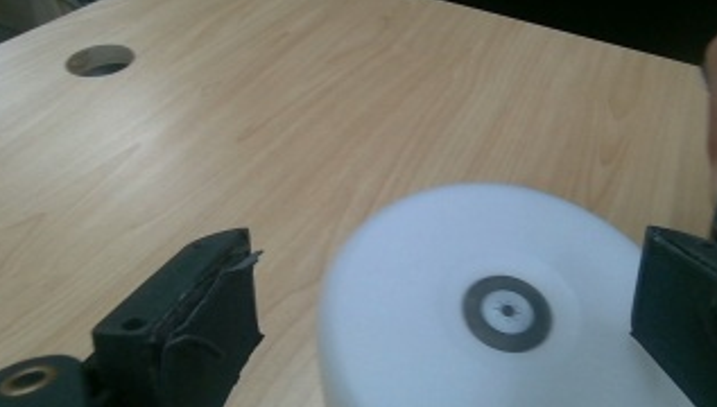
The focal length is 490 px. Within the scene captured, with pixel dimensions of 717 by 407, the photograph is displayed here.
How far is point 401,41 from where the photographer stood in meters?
0.431

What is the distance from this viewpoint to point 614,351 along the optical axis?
0.313 ft

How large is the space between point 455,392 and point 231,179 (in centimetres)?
24.1

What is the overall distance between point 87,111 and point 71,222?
0.107 m

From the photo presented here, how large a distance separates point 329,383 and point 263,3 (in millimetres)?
448

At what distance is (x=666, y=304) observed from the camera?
79 millimetres

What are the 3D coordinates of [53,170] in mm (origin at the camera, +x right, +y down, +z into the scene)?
(-185, -20, 311)

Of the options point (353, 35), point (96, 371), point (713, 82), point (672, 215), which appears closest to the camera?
point (96, 371)

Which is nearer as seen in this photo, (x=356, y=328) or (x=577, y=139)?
(x=356, y=328)

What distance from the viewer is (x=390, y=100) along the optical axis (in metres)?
0.370

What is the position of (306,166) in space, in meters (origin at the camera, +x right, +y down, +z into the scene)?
(-0.032, -0.023, 0.316)

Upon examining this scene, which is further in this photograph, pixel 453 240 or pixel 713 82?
pixel 713 82

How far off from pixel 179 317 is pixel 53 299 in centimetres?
21.6

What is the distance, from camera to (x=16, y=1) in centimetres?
144.8

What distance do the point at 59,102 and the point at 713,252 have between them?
0.398 meters

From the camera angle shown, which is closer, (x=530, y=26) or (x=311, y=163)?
(x=311, y=163)

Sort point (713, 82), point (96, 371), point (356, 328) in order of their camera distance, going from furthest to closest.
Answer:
point (713, 82) → point (356, 328) → point (96, 371)

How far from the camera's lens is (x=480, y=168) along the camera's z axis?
1.039ft

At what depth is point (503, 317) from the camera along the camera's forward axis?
102 millimetres

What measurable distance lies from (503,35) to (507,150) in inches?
6.55

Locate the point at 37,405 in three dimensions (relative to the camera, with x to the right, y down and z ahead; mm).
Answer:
(-38, 24, 59)

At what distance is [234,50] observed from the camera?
415mm

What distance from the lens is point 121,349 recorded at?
0.214 ft
